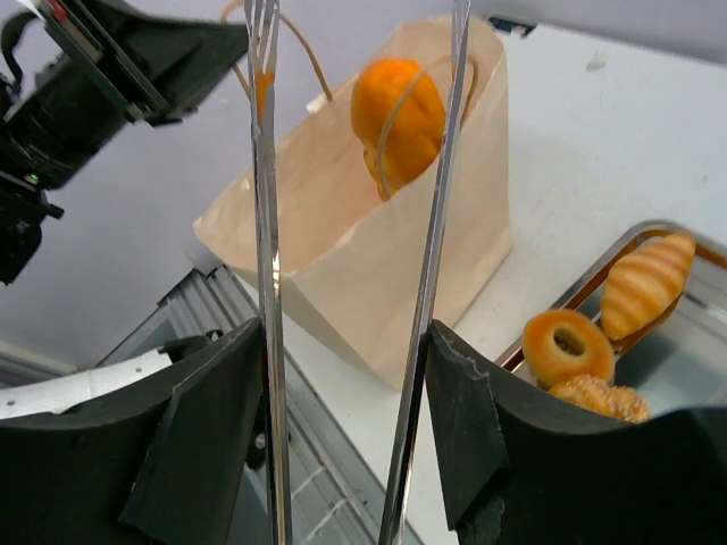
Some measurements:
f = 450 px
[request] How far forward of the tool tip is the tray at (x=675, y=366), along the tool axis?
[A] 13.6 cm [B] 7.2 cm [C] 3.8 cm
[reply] [A] 13.6 cm
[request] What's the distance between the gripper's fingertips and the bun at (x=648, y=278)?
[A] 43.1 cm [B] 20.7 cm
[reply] [A] 43.1 cm
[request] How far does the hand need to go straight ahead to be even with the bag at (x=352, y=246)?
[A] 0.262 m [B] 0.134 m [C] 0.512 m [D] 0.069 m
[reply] [B] 0.134 m
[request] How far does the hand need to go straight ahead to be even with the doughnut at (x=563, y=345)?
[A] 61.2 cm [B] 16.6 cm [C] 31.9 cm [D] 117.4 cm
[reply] [B] 16.6 cm
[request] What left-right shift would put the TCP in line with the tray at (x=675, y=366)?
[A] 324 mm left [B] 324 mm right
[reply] [B] 324 mm right
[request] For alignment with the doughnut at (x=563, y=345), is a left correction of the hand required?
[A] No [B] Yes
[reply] [A] No
